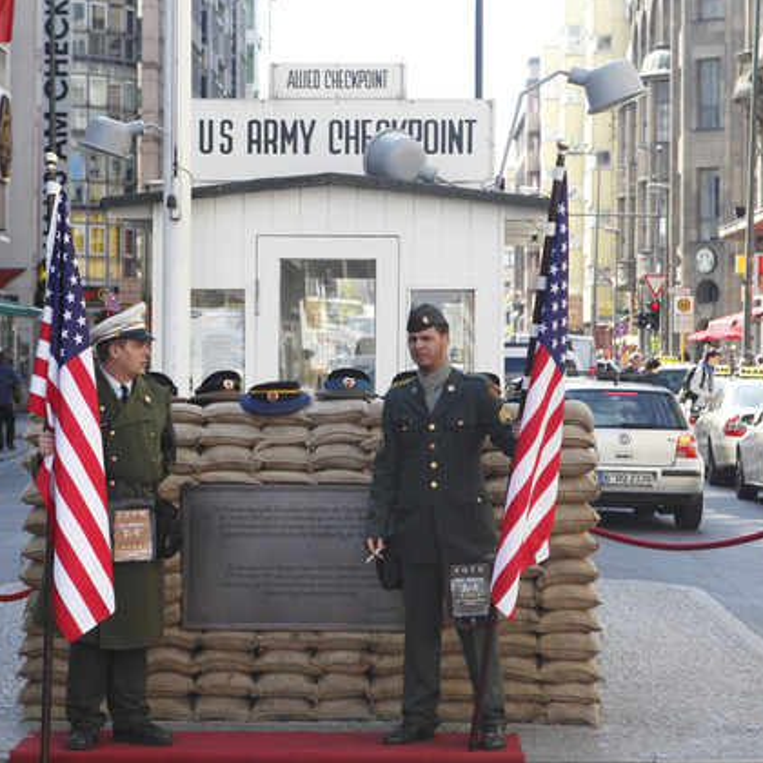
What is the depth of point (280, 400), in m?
8.977
